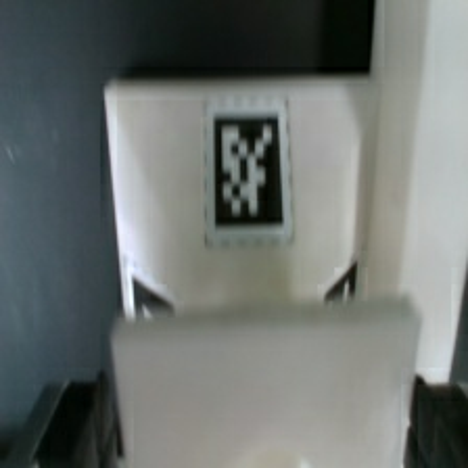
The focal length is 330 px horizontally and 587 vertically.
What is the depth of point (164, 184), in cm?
10.0
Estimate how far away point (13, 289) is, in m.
0.120
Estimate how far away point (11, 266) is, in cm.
11.8
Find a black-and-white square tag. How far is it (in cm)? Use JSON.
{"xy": [247, 157], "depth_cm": 9.9}
